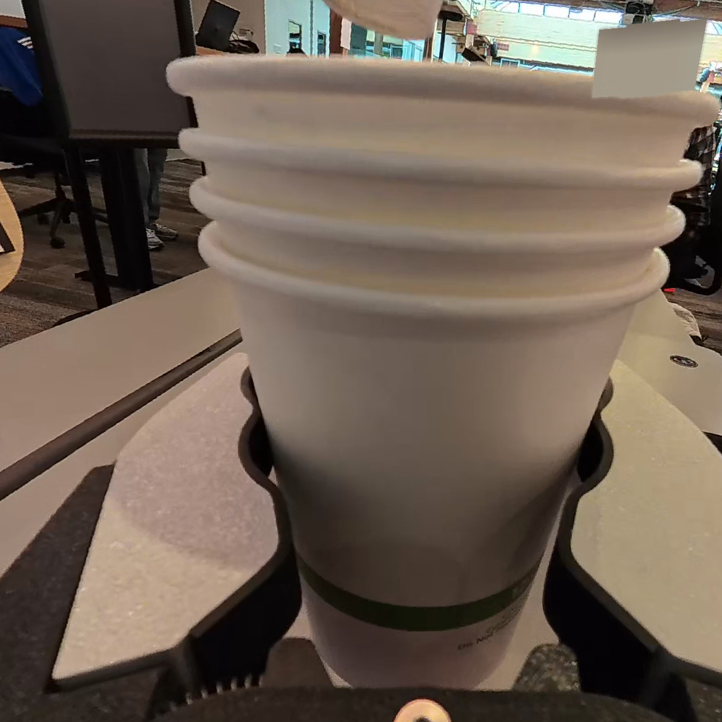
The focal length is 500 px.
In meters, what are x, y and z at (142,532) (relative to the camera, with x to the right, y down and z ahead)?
(-0.032, 0.026, 0.078)

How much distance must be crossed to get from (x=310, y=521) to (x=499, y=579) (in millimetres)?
42

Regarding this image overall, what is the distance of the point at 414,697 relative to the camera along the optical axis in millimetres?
50

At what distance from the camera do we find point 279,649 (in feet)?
0.202

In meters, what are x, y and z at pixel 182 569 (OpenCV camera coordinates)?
(-0.024, 0.029, 0.072)

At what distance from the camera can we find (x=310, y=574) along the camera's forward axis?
11.3cm

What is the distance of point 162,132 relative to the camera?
898 mm

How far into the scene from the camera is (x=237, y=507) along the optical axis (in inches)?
3.20

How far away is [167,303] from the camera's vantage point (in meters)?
0.661

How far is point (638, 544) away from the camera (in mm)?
68

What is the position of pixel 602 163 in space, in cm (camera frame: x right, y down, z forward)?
(3.1, -2.5, 6.0)

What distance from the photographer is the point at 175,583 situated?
0.070 meters

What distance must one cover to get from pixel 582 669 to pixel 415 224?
0.218ft

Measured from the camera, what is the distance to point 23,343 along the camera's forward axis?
0.536 meters
